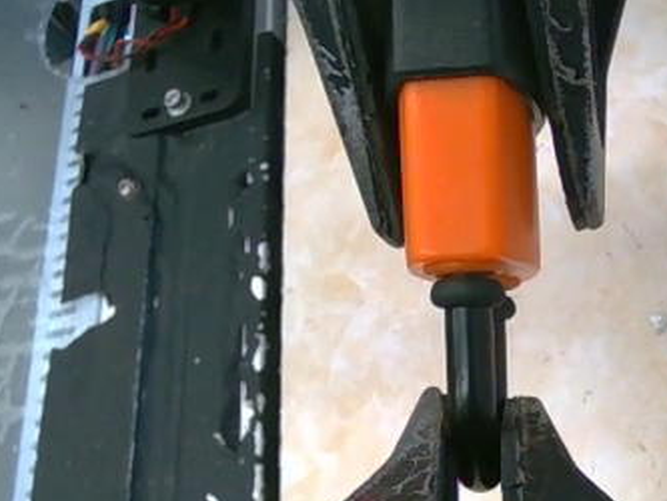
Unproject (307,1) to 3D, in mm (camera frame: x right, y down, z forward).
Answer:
(-3, -36, 131)

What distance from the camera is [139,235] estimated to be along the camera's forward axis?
0.454m

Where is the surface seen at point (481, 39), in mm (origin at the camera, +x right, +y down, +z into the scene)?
(21, -29, 120)

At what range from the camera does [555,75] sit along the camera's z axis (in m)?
0.124

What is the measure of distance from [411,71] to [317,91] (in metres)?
0.329

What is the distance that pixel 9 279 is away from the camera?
48.5 centimetres

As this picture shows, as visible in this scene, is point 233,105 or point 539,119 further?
point 233,105

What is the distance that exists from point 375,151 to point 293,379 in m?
0.257

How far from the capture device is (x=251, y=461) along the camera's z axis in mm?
377

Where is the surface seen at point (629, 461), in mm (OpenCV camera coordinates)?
(107, 77, 298)

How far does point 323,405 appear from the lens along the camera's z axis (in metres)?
0.372

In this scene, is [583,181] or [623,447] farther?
[623,447]

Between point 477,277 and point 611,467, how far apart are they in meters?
0.209

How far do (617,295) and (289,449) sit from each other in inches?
5.95

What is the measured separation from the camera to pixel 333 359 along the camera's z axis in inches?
14.89

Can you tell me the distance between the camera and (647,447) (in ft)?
0.973

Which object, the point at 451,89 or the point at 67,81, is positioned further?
the point at 67,81

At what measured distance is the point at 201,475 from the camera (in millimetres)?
385

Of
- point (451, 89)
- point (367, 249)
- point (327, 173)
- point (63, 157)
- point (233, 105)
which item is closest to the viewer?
point (451, 89)

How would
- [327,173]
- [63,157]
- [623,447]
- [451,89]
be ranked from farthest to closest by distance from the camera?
[63,157] > [327,173] > [623,447] > [451,89]

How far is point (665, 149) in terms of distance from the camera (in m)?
0.339

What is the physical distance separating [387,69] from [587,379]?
22.6cm

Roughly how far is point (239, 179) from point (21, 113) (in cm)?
16.3
